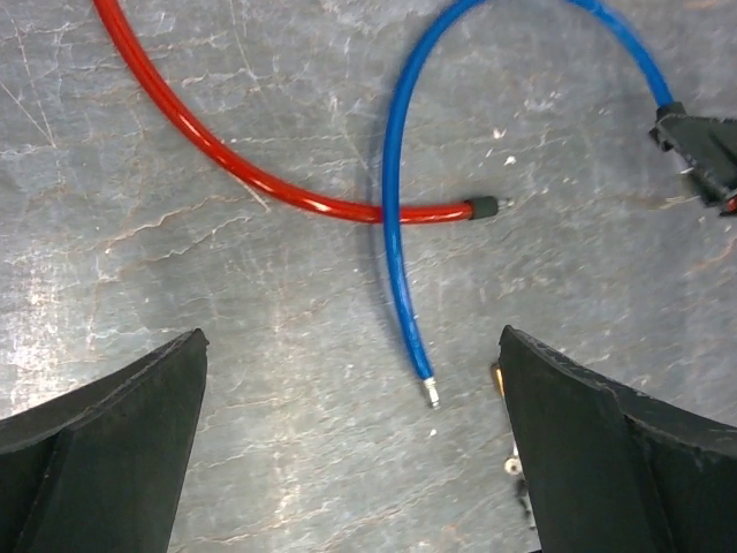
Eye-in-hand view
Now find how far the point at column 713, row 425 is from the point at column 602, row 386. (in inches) Close to 0.8 in.
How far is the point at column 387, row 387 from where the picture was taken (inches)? It's about 15.0 in away.
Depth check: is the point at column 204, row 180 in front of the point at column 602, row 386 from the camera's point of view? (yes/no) no
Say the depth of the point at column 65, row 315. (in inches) 11.3 in, roughly.
